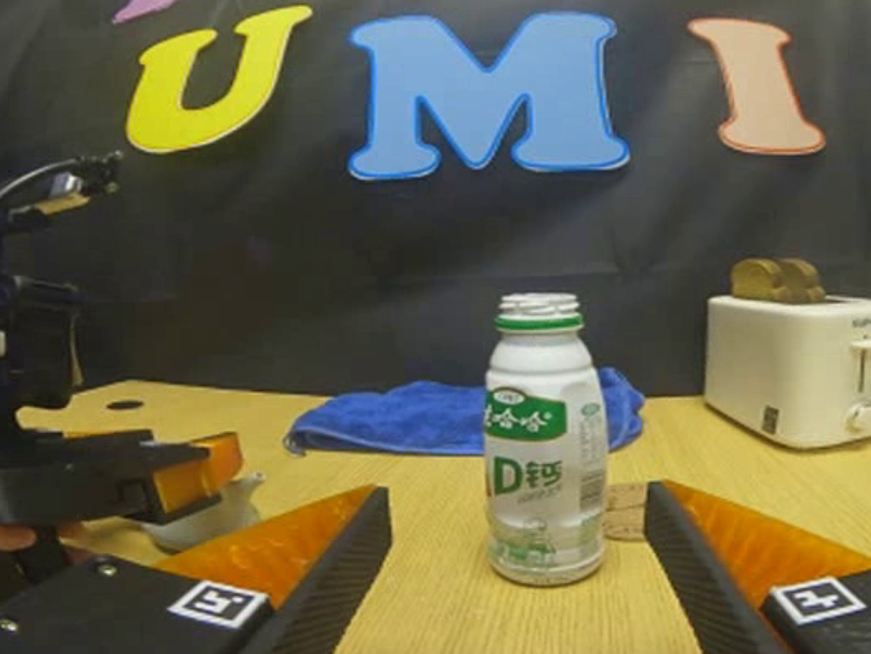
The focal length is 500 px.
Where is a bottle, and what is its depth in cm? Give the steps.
Pixel: (545, 446)
Opposite edges: (482, 440), (607, 440)
Span in pixels = 607 - 482 = 125 px
Actual span ≈ 6.2 cm
Distance from the camera = focal length × actual span / span in pixels = 500 × 6.2 / 125 = 24.8 cm
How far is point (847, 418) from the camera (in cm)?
37.7
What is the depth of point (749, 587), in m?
0.08
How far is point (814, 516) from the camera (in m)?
0.27
